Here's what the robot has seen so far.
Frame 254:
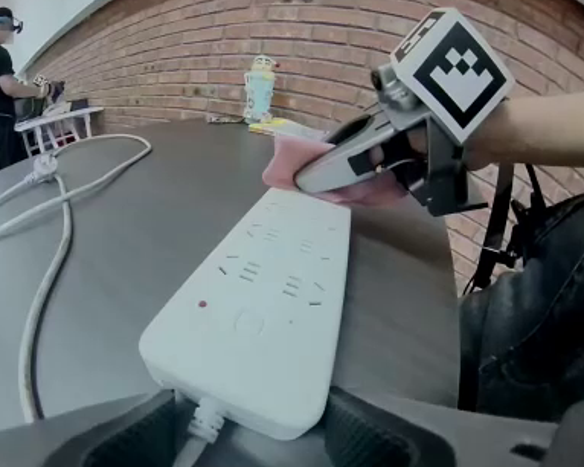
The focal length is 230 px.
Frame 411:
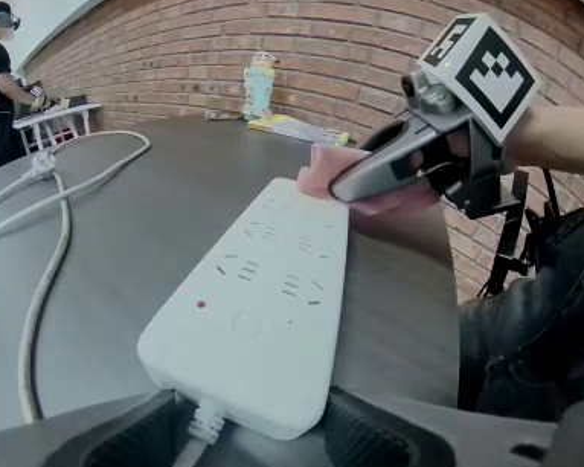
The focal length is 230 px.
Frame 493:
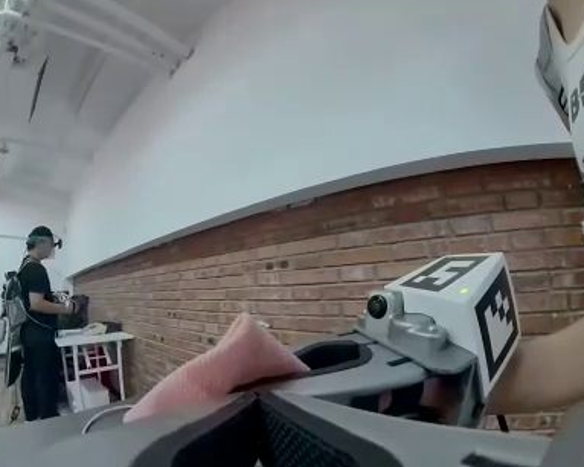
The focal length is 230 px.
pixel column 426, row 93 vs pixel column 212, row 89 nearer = pixel column 426, row 93
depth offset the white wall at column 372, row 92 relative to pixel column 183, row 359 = -41.8 centimeters
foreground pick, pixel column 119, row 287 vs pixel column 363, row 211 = pixel column 363, row 211
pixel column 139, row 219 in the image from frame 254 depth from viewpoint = 20.0 centimeters
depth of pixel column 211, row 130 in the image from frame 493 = 112.2 centimeters
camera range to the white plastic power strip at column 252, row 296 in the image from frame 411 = 11.0 centimeters
